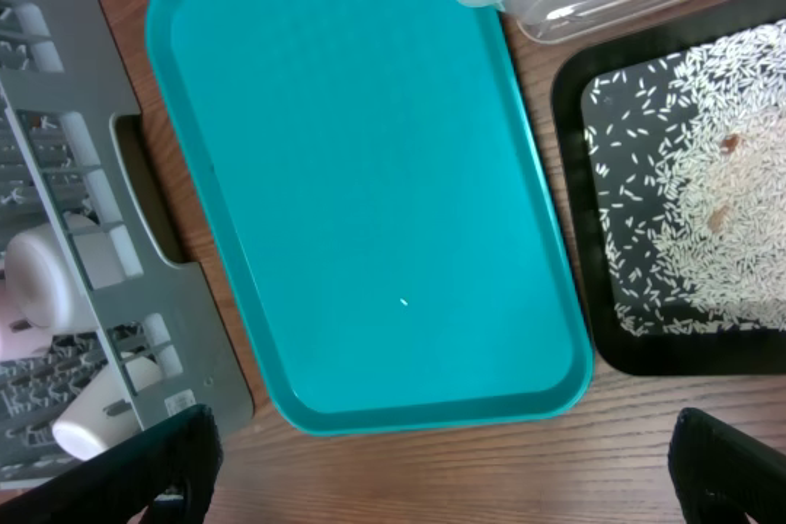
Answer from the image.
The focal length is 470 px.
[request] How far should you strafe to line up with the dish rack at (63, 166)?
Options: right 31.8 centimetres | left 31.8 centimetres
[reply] left 31.8 centimetres
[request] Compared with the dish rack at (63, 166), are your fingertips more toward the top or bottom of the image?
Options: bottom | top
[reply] bottom
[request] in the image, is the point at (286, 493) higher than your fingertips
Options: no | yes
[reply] no
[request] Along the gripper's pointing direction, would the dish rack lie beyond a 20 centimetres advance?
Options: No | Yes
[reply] Yes
